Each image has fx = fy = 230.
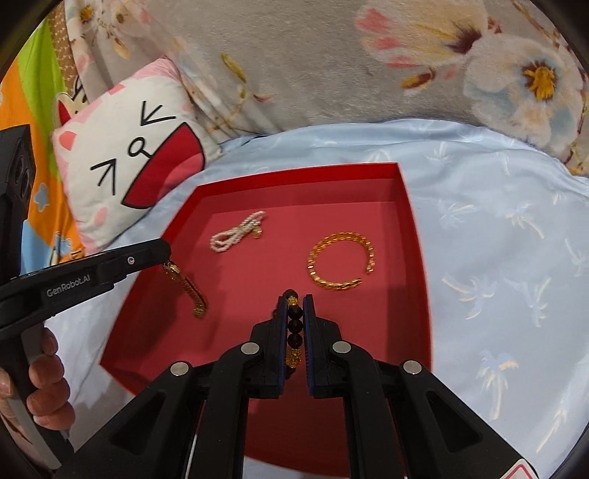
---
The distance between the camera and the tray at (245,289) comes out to 20 centimeters.
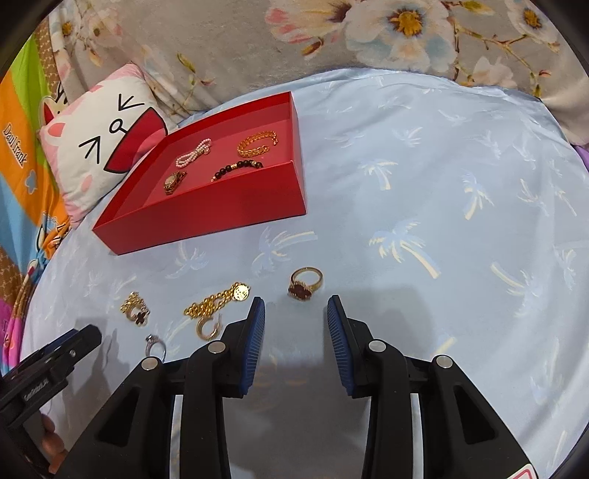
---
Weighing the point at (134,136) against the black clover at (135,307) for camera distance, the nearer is the black clover at (135,307).
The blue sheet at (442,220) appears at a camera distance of 15 centimeters.
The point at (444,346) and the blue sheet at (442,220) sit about 9 centimeters from each other.
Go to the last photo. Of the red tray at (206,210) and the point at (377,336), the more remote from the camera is the red tray at (206,210).
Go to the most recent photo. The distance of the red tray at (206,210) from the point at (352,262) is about 12 centimeters.
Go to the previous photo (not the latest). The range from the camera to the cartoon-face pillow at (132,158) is 30 centimeters.
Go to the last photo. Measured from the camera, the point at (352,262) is 15 centimeters away.
